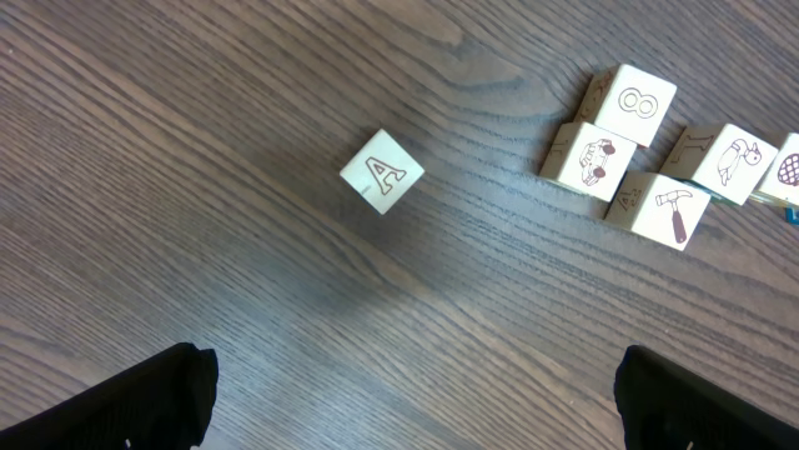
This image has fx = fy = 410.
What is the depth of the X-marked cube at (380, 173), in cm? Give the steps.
Physical size ≈ 2.9 cm
Opposite edges: (361, 193), (404, 150)
Apparent size = √((404 − 361)² + (193 − 150)²) = 61 px
Depth = focal length × physical size ÷ apparent size = 410 × 2.9 ÷ 61 = 19.5 cm
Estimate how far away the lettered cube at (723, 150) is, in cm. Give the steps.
Physical size ≈ 3.1 cm
Opposite edges: (705, 187), (736, 126)
Apparent size = √((736 − 705)² + (187 − 126)²) = 68 px
Depth = focal length × physical size ÷ apparent size = 410 × 3.1 ÷ 68 = 18.7 cm
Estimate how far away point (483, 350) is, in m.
0.244
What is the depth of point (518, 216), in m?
0.230
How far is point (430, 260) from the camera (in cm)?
23.4
